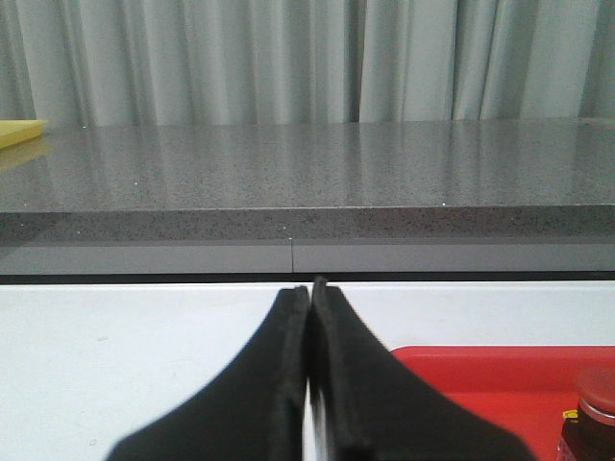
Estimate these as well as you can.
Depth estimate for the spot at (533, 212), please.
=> It's about 528 mm away.
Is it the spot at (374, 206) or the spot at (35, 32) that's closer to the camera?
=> The closer one is the spot at (374, 206).
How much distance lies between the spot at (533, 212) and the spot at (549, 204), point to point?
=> Around 19 mm.
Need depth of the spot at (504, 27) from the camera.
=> The spot at (504, 27) sits about 1051 mm away.
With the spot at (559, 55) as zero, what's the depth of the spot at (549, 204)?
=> That's about -572 mm.
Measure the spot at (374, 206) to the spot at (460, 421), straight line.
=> ~484 mm
